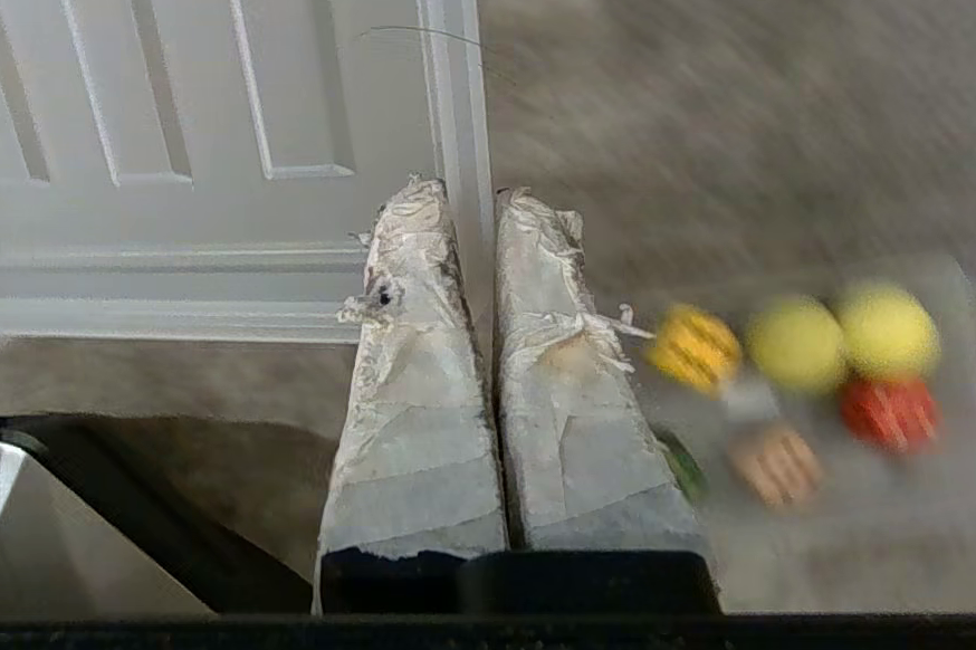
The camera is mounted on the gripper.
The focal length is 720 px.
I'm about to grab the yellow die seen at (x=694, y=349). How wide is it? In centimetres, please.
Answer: 6.7 cm
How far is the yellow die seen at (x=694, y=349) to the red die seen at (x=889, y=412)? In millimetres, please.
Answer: 155 mm
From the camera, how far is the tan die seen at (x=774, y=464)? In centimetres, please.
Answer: 54.3 cm
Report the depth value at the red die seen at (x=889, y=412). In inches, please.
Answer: 21.2 in
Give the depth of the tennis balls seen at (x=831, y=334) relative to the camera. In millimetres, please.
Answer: 541 mm
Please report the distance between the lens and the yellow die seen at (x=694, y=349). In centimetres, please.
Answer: 54.6 cm
